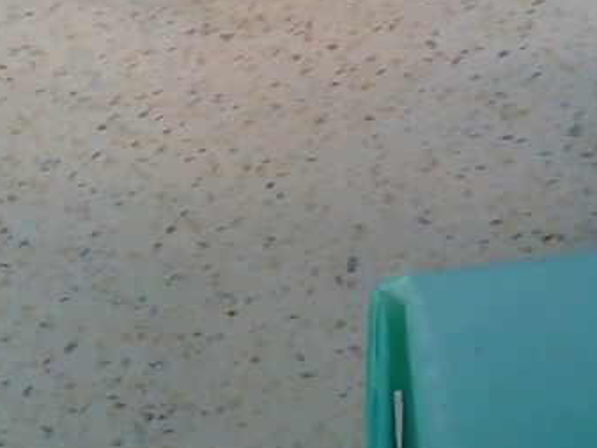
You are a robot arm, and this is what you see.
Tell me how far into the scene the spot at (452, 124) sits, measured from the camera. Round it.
23cm
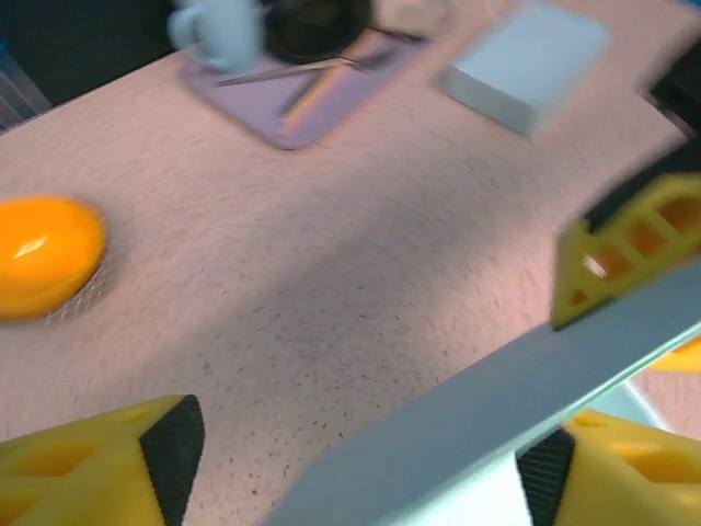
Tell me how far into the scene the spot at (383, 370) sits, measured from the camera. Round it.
34cm
